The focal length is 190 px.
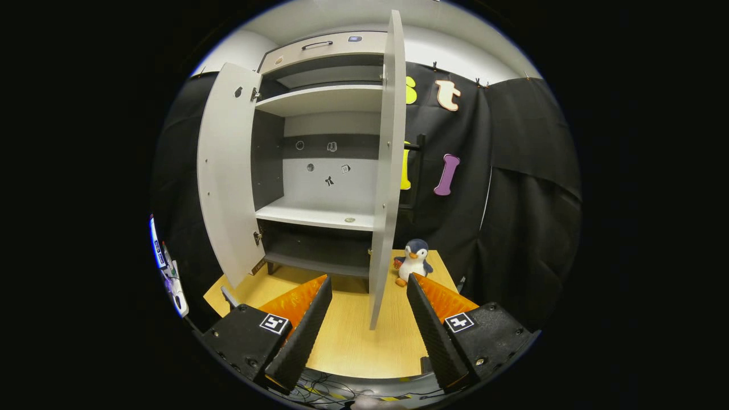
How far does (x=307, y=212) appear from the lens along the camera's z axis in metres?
0.672

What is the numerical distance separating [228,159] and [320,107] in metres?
0.405

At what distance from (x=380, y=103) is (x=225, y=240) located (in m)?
0.726

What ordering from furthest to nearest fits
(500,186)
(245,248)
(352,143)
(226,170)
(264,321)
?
(500,186) → (352,143) → (245,248) → (226,170) → (264,321)

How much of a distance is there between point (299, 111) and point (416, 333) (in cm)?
104.6

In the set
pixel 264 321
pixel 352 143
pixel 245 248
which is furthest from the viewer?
pixel 352 143

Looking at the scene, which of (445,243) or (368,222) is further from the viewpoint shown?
(445,243)

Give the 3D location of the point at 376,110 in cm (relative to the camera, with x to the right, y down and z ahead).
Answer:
(4.0, -43.9, 60.1)

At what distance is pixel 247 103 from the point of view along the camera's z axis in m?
0.410

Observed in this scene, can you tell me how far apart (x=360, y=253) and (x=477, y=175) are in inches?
37.52

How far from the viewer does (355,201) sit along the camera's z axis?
0.818 meters

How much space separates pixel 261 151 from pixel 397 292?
2.812 feet

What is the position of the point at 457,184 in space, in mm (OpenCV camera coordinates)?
(582, -181, 1032)

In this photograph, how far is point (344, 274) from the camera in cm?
63.7

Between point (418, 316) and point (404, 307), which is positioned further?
point (404, 307)

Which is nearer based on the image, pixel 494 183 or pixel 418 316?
pixel 418 316

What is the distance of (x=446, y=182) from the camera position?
3.316ft

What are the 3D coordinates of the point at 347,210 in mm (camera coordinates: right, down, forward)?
(-74, 6, 720)

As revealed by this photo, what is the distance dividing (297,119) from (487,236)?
1459mm

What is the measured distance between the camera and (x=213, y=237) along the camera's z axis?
383 mm

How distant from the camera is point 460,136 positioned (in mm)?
908

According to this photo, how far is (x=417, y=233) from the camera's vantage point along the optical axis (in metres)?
1.116

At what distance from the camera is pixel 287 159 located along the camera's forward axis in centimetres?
77.9
